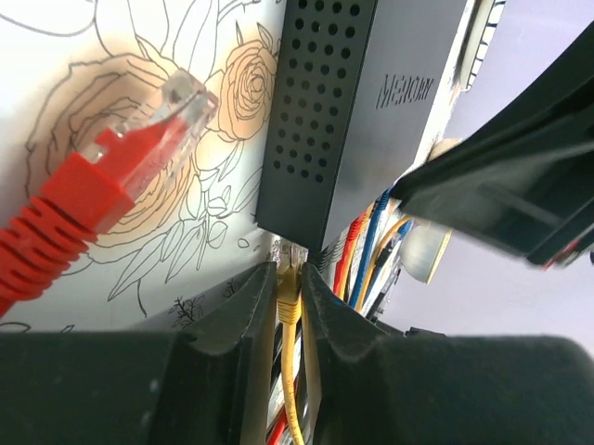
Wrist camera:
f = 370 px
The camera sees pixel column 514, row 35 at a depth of 24.4 in.
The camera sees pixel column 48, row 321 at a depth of 2.7 in.
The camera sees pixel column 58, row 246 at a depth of 2.1 in.
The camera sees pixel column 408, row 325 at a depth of 35.4 in.
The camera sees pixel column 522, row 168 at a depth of 5.9 in.
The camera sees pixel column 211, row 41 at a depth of 3.1 in.
